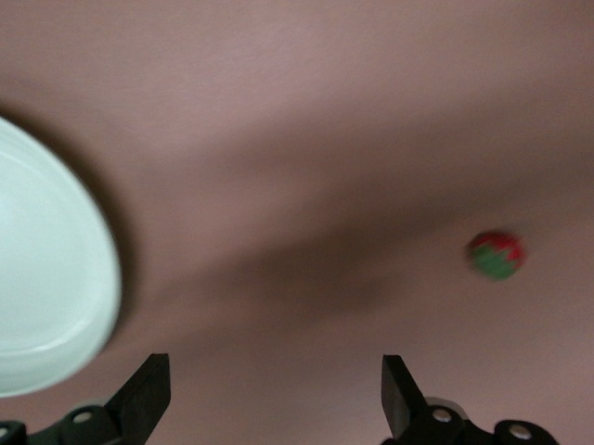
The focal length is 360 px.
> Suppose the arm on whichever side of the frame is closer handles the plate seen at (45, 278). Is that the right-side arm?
No.
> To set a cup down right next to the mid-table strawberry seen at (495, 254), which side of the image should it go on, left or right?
Right.
